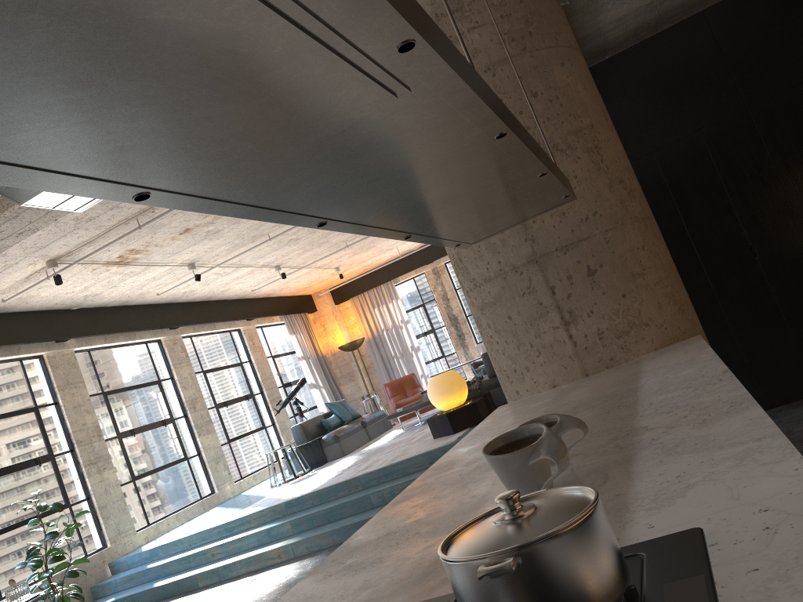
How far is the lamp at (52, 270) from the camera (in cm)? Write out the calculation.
Edges: (50, 259), (57, 285)
Actual size ~ 27.4 cm
Apparent size = sqrt((57 - 50)**2 + (285 - 259)**2) = 27 px
Focal length ~ 700 px
Depth = focal length * actual size / apparent size = 700 * 27.4 / 27 = 710.4 cm
